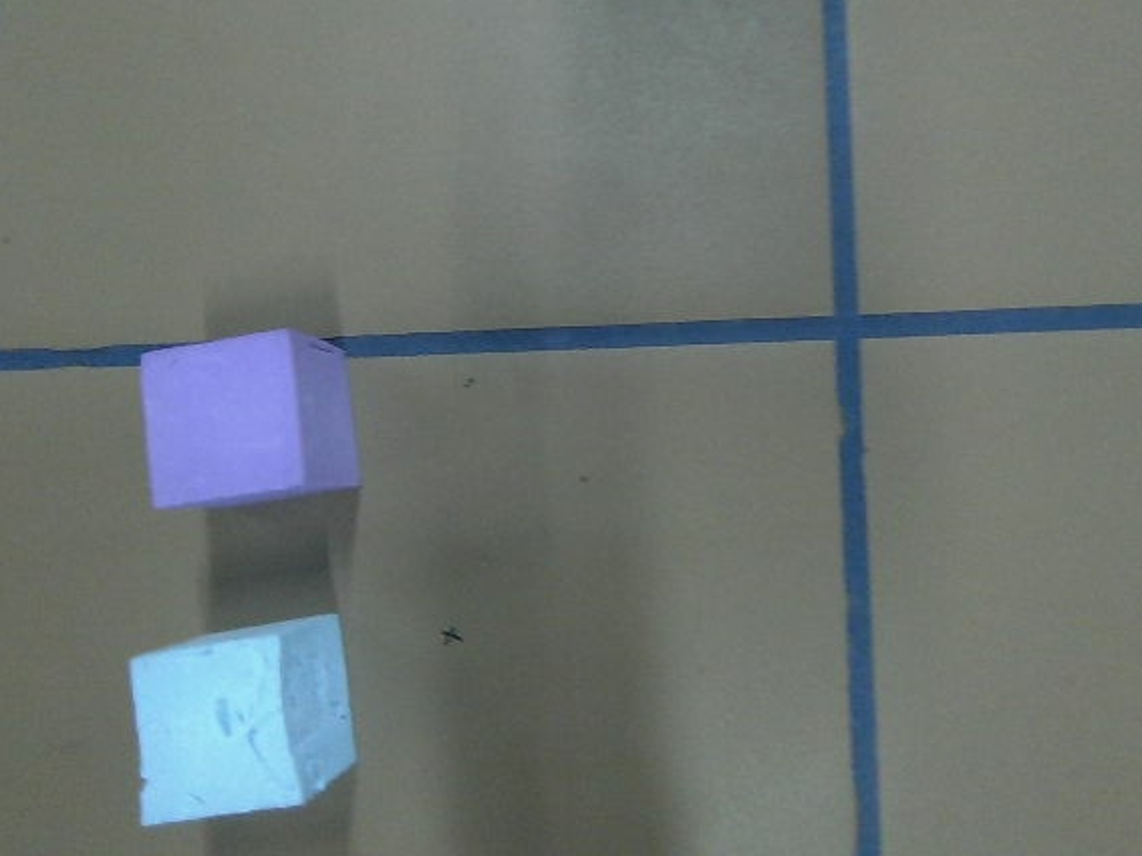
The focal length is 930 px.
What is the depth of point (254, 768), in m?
0.334
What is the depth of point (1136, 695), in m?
0.363
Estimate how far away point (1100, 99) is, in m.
0.391
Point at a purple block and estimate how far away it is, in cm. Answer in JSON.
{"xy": [246, 411], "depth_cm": 35.4}
